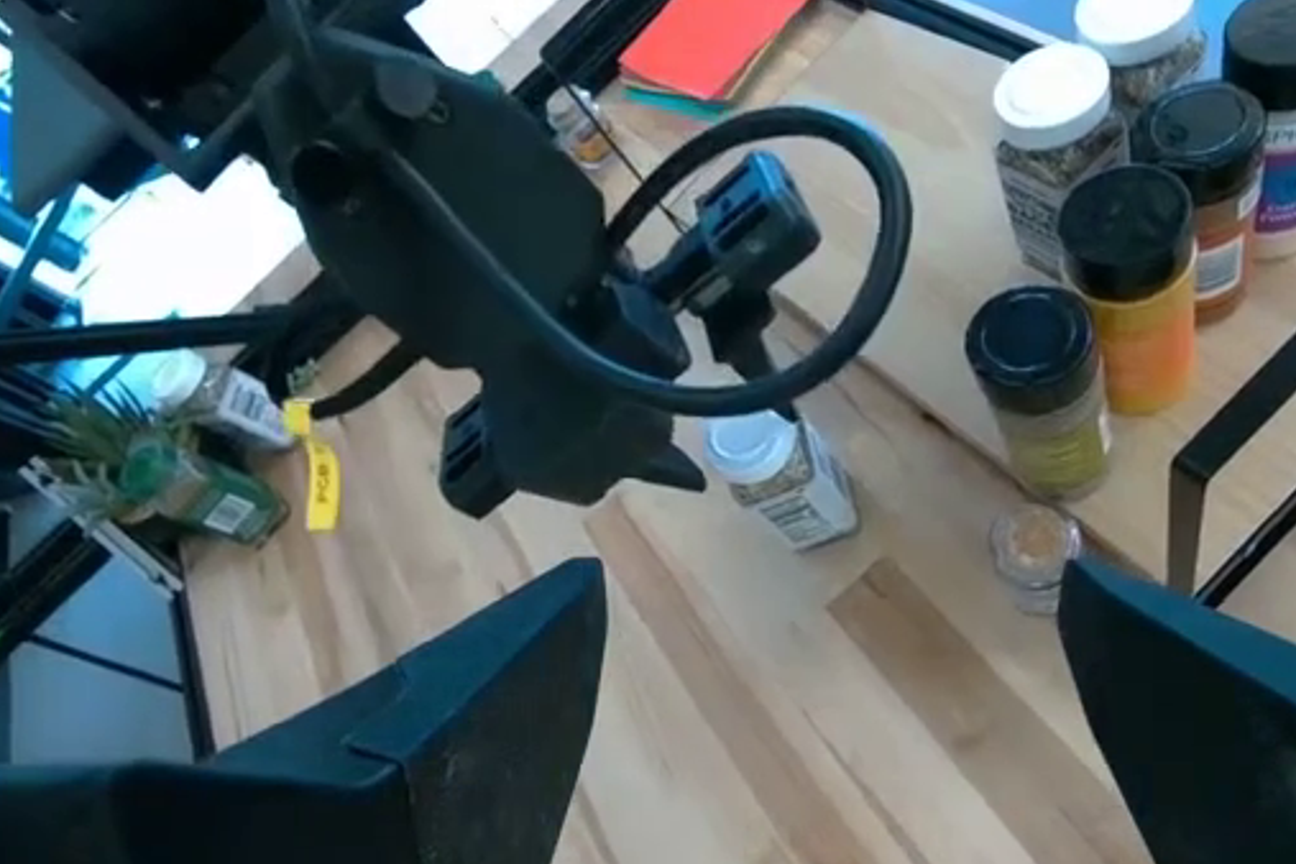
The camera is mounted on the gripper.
Of the left or right border of the picture, which does the green-lidded jar at pixel (177, 484) sit nearer to?
Answer: left
If the photo were rotated 180 degrees, which side of the green-lidded jar at pixel (177, 484) would the small jar at pixel (1031, 341) be on, left or right?
Answer: left
To find the white-lidded jar at pixel (775, 463) in the image after spotting the silver-lidded spice jar at pixel (1143, 29), should I look right or left?
Answer: left
If the robot grabbed the small jar at pixel (1031, 341) when it meant to grab the white-lidded jar at pixel (775, 463), did it err to the left or right?
Answer: right
With +z pointing forward from the camera, does the white-lidded jar at pixel (775, 463) have the lesser z coordinate compared with the green-lidded jar at pixel (177, 484)?
Answer: yes
